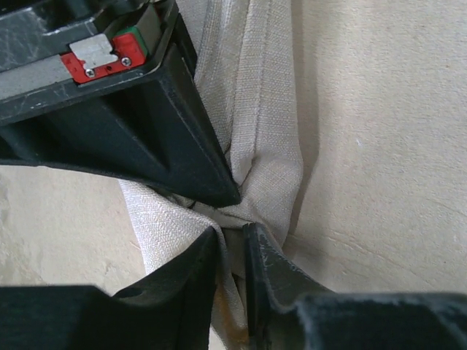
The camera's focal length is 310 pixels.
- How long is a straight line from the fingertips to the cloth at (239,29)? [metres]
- 0.088 metres away.
